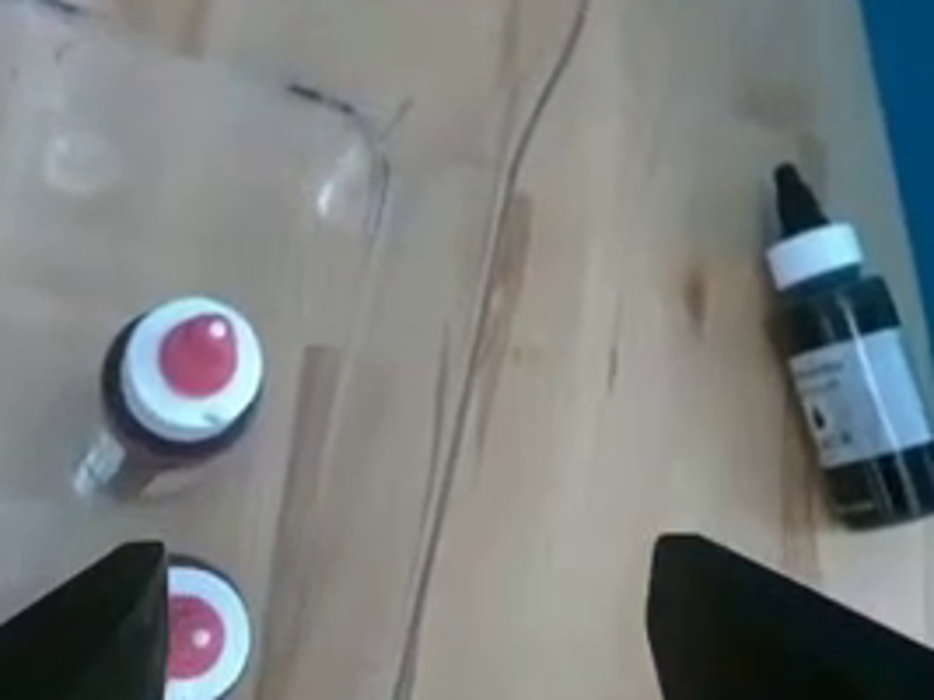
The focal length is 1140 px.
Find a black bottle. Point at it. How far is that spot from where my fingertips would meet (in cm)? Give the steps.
Where the fingertips would meet: at (441, 600), depth ~ 10.9 cm
Black bottle: at (883, 456), depth ~ 34.5 cm
Ahead = object depth - fingertip depth = 34.5 - 10.9 = 23.6 cm
Right of the fingertips ~ 15.8 cm
Down from the fingertips ~ -0.3 cm
Total distance = sqrt(ahead**2 + right**2 + down**2) = sqrt(23.6**2 + 15.8**2 + (-0.3)**2) = 28.4 cm
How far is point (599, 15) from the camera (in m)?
0.387
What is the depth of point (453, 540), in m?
0.338
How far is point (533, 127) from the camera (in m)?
0.372
